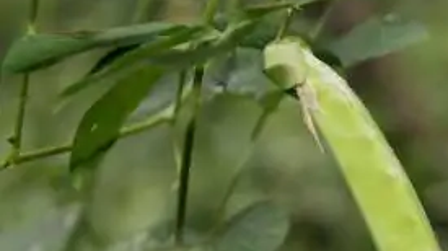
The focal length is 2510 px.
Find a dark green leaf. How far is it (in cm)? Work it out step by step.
Pixel: (137, 57)
Opposite edges: (61, 95), (206, 28)
Span in pixels = √((206 - 61)² + (95 - 28)²) = 160 px
Real span ≈ 2.7 cm
Distance = focal length · real span / span in pixels = 2510 · 2.7 / 160 = 42.4 cm
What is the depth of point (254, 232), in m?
0.496
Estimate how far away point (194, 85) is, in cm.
47.4
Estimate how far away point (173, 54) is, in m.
0.431
